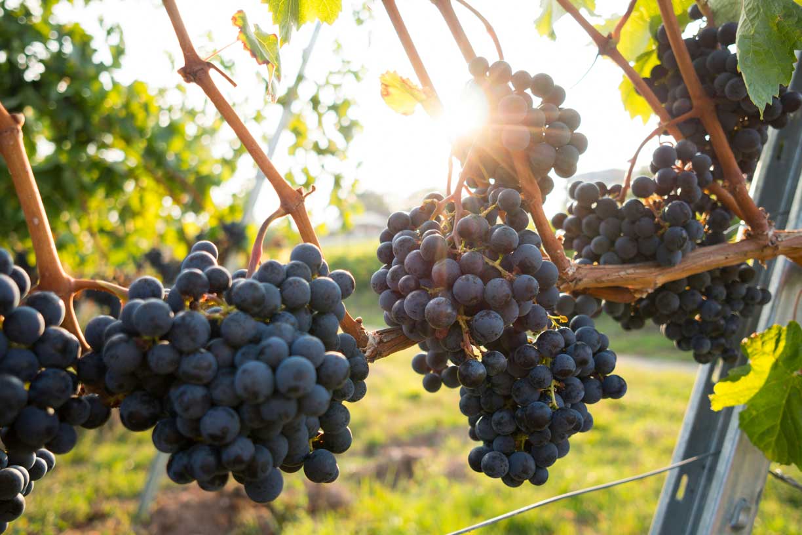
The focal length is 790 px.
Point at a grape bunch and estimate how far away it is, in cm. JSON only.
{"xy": [493, 330], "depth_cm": 40.1}
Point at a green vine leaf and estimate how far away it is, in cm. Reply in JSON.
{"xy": [259, 44], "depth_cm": 45.8}
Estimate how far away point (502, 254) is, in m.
0.42
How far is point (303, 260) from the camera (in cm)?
37.0
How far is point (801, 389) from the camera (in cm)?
54.5
